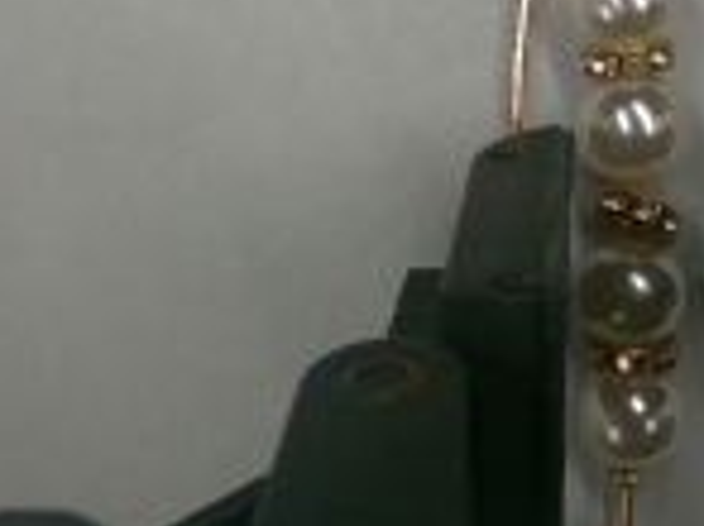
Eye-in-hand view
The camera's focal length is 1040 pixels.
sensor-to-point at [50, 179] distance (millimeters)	117
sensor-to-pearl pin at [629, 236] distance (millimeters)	90
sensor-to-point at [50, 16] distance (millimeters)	114
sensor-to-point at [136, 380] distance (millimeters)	120
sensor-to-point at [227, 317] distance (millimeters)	118
